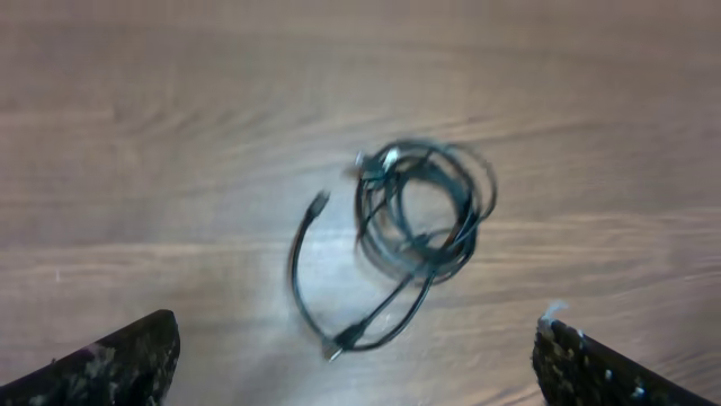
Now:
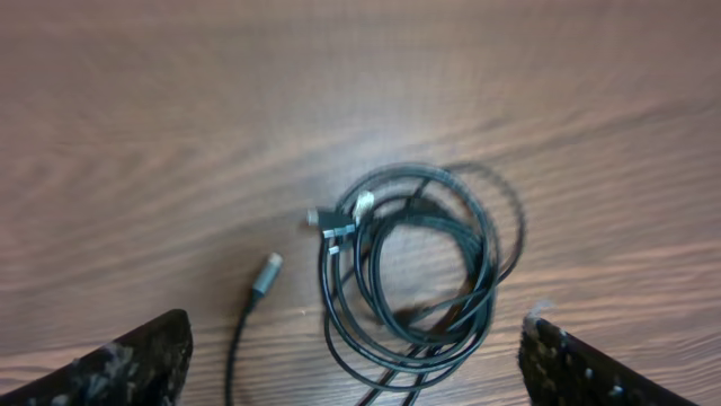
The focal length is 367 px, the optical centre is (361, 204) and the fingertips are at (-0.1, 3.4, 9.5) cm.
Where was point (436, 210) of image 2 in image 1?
[438, 171]
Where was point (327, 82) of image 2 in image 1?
[367, 80]
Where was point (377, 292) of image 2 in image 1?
[402, 219]
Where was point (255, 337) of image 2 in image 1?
[309, 248]
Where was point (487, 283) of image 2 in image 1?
[471, 222]
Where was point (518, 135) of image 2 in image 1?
[491, 129]
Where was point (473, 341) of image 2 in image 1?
[463, 258]
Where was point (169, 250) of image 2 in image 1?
[251, 180]
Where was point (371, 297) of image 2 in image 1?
[397, 222]
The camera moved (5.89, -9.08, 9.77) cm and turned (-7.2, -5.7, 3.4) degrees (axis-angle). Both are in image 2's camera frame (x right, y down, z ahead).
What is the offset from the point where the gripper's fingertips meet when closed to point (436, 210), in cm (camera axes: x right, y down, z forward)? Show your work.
Match in image 1: (438, 171)
Lens distortion: small
Without the rotation = (438, 171) rotated by (7.2, 5.7, -3.4) degrees = (475, 116)
Parallax in y = 116 - 210 = -94 px
Pixels from centre = 116 - 204 = -88 px
Depth = (focal length × move down - pixels from centre × move ahead) / parallax = (367 × (-9.08) - (-88) × 9.77) / (-94) = (-3332.36 - (-859.76)) / (-94) = -2472.6 / (-94) = 26.3 cm
Right of the camera = (x - centre x) × depth / focal length = (436 - 361) × 26.3 / 367 = 5.4 cm
Down from the camera = (y - centre y) × depth / focal length = (210 - 204) × 26.3 / 367 = 0.4 cm
From the fingertips = (right, down, depth) - fingertips = (5.4, 0.4, 26.3) - (-0.1, 3.4, 9.5) = (5.5, -3.0, 16.8) cm
If I closed now, would that point be between the fingertips? no
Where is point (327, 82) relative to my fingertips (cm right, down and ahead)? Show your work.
Match in image 1: (367, 80)
Lens distortion: small
Without the rotation = (367, 80) rotated by (7.2, 5.7, -3.4) degrees = (396, 24)
Parallax in x = 396 - 327 = 69 px
Pixels from centre = 396 - 361 = 35 px
Depth = (focal length × move right - pixels from centre × move ahead) / parallax = (367 × 5.89 - 35 × 9.77) / 69 = (2161.63 - 341.95) / 69 = 1819.68 / 69 = 26.4 cm
Right of the camera = (x - centre x) × depth / focal length = (327 - 361) × 26.4 / 367 = -2.4 cm
Down from the camera = (y - centre y) × depth / focal length = (82 - 204) × 26.4 / 367 = -8.8 cm
From the fingertips = (right, down, depth) - fingertips = (-2.4, -8.8, 26.4) - (-0.1, 3.4, 9.5) = (-2.3, -12.2, 16.9) cm
If I closed now, would that point be between the fingertips? no
